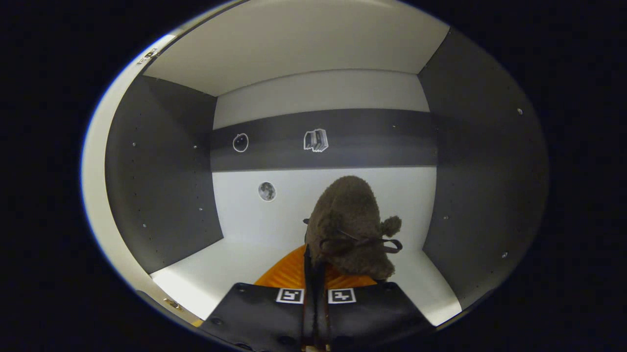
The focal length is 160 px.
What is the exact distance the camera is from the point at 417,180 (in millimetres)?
246

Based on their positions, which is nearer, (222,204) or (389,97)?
(389,97)

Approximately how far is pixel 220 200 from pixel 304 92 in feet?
1.117

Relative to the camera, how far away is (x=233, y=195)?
1.051 ft

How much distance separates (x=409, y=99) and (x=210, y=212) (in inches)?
21.11

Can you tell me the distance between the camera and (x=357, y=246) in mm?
106

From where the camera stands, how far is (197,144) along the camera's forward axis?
0.920 ft

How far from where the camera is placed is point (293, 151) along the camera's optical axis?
28.6 cm

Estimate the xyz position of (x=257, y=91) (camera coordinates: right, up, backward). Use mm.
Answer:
(-132, 236, -292)

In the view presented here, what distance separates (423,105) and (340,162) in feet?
0.753

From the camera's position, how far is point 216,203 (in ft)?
1.088

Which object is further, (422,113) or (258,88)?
(258,88)

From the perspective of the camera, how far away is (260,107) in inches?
11.52

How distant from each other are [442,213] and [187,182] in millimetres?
515

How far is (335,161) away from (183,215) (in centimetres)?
34.1

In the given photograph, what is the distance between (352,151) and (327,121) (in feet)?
0.255

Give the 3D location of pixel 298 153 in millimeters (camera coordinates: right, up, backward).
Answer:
(-30, 56, -285)

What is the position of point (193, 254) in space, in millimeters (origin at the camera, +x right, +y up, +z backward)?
(-276, -194, -234)

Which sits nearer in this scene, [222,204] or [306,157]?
[306,157]

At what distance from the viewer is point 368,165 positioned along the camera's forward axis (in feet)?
0.861

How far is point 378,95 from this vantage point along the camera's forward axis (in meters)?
0.245
